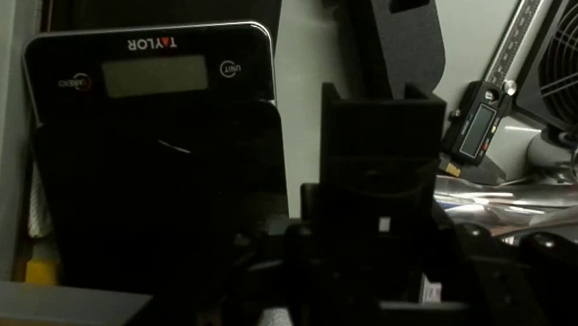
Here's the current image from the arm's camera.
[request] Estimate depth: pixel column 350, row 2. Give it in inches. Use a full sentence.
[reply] The depth of pixel column 350, row 2 is 11.6 inches.
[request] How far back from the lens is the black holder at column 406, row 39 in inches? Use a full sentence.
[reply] Looking through the camera, the black holder at column 406, row 39 is about 10.7 inches away.
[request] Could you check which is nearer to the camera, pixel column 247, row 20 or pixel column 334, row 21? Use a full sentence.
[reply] Comparing how far pixel column 247, row 20 and pixel column 334, row 21 are from the camera, the nearer is pixel column 247, row 20.
